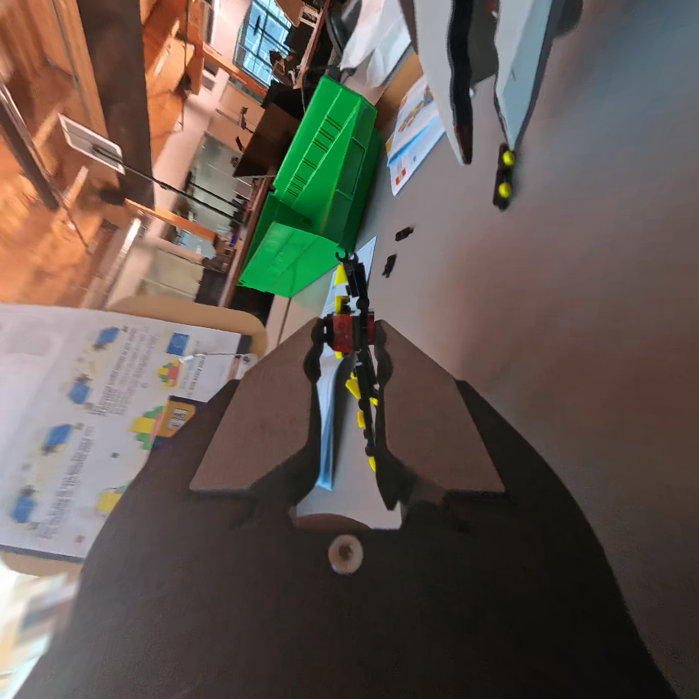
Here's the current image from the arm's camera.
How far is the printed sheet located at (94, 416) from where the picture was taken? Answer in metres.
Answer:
approx. 0.364 metres
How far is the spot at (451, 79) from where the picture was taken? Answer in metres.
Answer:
approx. 0.156 metres
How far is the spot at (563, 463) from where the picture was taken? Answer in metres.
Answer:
approx. 0.112 metres
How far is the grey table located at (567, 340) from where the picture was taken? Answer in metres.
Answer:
approx. 0.124 metres
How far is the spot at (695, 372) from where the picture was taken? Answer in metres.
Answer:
approx. 0.090 metres
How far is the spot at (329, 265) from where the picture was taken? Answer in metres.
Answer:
approx. 0.416 metres
